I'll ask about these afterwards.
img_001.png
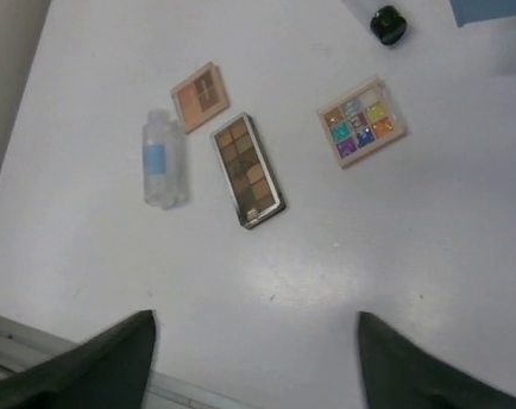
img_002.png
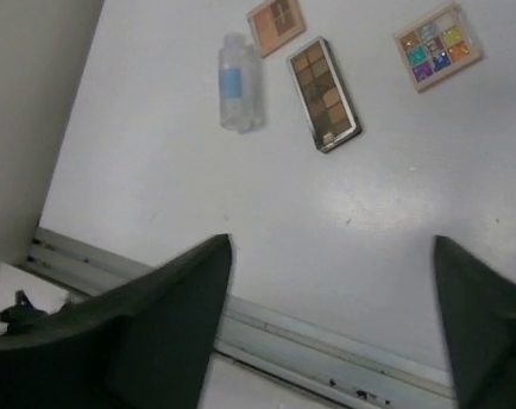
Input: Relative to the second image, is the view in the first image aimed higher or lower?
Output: higher
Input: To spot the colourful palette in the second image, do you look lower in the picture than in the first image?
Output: no
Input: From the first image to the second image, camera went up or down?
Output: down
